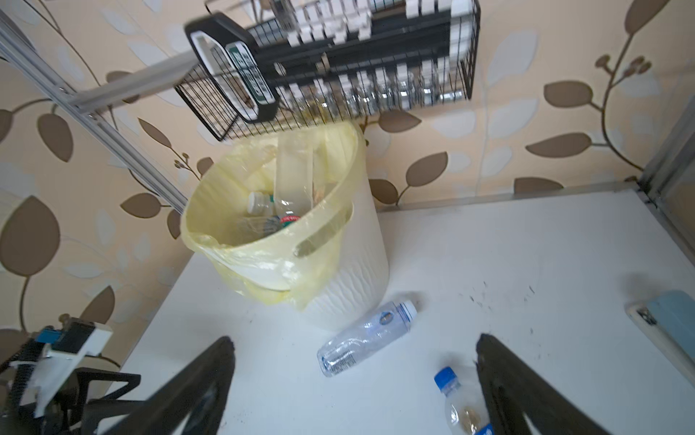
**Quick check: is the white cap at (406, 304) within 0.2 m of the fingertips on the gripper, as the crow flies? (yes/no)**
No

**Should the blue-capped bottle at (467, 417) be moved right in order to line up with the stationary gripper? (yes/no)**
No

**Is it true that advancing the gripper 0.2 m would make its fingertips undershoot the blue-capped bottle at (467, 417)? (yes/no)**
No

